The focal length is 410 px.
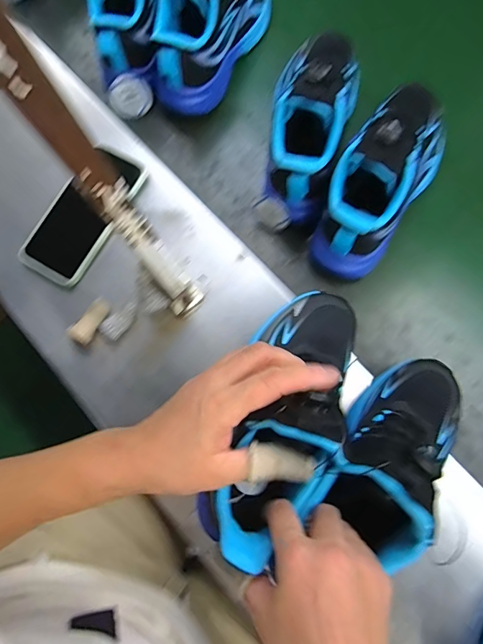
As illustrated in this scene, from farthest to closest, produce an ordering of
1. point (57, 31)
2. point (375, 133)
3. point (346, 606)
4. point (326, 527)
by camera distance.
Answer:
point (57, 31), point (375, 133), point (326, 527), point (346, 606)

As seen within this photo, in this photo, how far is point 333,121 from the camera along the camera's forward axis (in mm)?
402

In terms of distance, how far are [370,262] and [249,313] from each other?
139 mm

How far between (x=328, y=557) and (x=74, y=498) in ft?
0.522

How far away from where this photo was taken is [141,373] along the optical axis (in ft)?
1.422

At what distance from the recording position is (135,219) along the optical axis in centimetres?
28.3

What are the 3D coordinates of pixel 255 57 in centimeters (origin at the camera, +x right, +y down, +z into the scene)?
(1.9, -35.3, 55.3)

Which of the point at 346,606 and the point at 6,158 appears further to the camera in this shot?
the point at 6,158

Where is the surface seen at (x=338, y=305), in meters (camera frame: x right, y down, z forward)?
(0.089, -0.015, 0.378)

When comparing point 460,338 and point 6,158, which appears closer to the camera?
point 460,338

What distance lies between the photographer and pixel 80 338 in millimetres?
438

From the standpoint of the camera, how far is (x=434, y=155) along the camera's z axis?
17.73 inches

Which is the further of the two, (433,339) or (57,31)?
(57,31)

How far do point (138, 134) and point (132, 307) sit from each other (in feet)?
0.828

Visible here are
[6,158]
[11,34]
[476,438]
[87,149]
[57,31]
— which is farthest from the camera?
[57,31]

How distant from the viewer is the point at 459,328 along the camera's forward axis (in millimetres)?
441

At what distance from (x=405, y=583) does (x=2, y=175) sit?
0.620 metres

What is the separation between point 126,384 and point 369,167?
1.033 feet

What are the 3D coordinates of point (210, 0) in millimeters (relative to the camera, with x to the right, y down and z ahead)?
(-33, -340, 438)

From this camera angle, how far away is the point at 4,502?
0.856 feet

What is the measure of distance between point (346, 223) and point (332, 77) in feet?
0.478

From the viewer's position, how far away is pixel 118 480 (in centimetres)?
25.9

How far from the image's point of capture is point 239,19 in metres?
0.492
